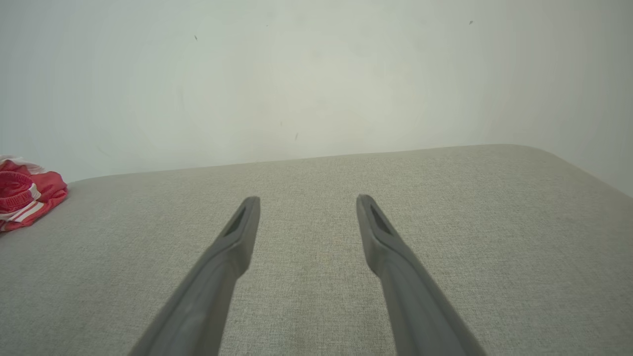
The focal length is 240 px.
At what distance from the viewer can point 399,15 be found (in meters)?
0.47

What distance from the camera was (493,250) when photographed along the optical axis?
0.22 metres

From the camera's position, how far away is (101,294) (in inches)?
9.10

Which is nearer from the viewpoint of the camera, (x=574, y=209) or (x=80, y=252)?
(x=574, y=209)

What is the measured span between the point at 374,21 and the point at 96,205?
2.043 feet

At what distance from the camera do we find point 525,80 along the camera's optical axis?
1.659ft

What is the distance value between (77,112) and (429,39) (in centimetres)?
92.8

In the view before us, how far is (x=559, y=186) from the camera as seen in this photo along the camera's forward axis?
298 millimetres

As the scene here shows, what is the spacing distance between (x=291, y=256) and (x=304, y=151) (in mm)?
438

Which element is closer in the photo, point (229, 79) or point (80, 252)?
point (80, 252)

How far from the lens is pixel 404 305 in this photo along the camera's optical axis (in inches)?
2.62

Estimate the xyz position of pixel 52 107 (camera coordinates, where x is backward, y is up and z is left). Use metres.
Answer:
(-0.641, 0.258, 0.760)

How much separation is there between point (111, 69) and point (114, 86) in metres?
0.04

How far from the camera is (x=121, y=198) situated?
0.40m

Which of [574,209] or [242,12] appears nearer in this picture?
[574,209]

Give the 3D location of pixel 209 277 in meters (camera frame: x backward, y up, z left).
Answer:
(-0.072, -0.024, 0.032)

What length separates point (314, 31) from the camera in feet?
1.65
